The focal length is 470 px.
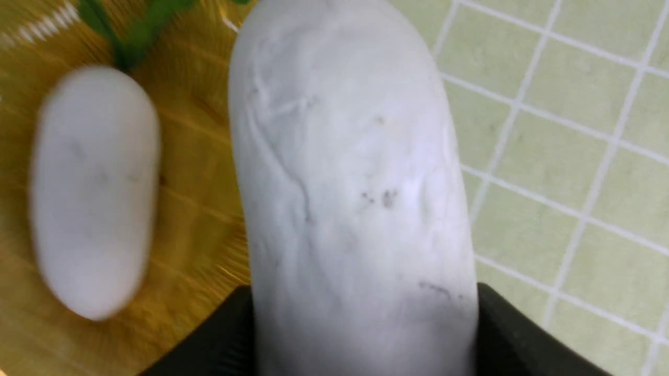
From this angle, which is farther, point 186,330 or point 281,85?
point 186,330

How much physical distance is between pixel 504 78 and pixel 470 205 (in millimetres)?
66

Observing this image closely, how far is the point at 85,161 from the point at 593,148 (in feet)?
0.795

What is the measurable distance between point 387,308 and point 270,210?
29mm

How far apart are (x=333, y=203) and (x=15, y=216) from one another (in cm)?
26.5

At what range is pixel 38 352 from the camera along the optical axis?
0.252 meters

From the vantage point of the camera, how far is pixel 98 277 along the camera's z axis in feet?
0.739

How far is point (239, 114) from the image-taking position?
9.8 centimetres

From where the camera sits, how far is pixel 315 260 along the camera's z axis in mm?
90

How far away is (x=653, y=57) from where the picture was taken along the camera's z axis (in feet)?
0.749

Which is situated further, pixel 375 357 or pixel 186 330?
pixel 186 330

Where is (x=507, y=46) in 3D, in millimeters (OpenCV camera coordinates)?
(82, -76, 240)

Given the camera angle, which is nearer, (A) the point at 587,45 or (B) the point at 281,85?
(B) the point at 281,85

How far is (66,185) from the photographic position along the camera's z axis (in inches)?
8.85

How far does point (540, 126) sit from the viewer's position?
0.772ft

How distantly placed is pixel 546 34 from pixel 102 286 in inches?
9.80

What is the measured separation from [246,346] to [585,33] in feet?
0.732

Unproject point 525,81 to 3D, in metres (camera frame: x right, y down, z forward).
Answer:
(0.090, -0.058, 0.238)

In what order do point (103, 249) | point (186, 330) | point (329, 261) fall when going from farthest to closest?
1. point (186, 330)
2. point (103, 249)
3. point (329, 261)

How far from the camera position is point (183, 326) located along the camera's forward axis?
0.837 ft

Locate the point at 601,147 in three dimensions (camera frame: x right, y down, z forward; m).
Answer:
(0.124, -0.024, 0.230)

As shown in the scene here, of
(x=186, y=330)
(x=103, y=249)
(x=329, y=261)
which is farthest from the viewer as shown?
(x=186, y=330)

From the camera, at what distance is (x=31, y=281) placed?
268 millimetres
